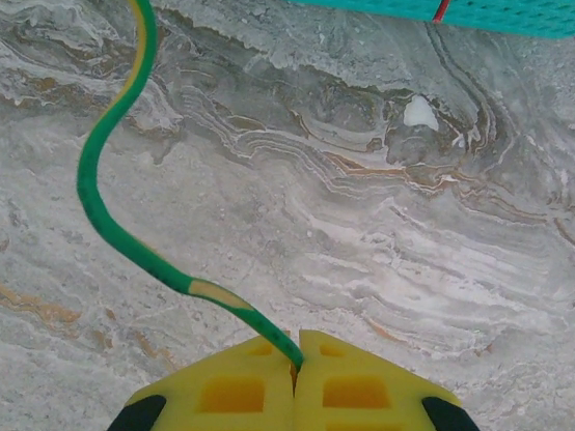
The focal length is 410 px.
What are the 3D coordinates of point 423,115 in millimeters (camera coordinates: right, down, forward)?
(72, -53, 212)

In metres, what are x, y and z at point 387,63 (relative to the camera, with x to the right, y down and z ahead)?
(0.052, -0.079, 0.208)

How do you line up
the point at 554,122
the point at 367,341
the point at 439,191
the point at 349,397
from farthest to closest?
the point at 554,122 → the point at 439,191 → the point at 367,341 → the point at 349,397

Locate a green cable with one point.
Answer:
(90,207)

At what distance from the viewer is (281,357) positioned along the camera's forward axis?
7.8 centimetres

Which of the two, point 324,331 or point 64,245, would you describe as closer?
point 64,245

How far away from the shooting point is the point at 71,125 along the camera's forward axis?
0.158m

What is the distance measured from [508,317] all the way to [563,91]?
14.5cm

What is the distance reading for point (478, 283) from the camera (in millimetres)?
214

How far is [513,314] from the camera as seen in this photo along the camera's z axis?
0.219 metres

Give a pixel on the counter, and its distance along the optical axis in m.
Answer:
(386, 232), 0.199 m

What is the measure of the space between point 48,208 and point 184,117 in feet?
0.210

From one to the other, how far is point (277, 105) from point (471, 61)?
121mm

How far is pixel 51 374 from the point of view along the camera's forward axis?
5.89 inches

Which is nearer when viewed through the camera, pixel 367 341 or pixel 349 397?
pixel 349 397

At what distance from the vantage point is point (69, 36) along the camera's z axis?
0.527 feet

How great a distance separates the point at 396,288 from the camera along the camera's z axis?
0.650 ft

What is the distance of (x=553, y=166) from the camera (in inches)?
9.40

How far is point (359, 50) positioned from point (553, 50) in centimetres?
13.8
